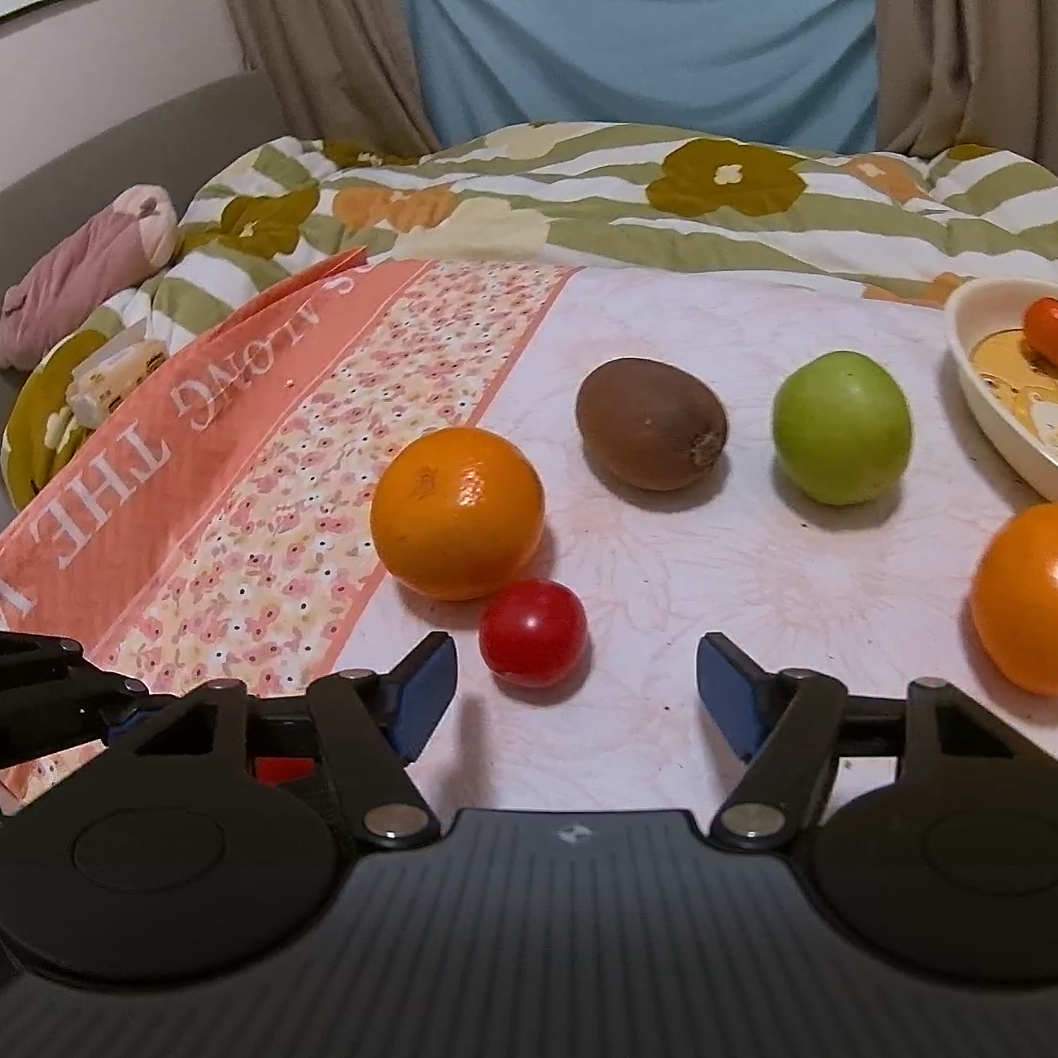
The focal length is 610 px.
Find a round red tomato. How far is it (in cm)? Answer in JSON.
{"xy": [533, 642], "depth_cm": 16.6}
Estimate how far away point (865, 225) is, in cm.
68.6
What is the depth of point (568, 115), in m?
1.309
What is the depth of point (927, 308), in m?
0.301
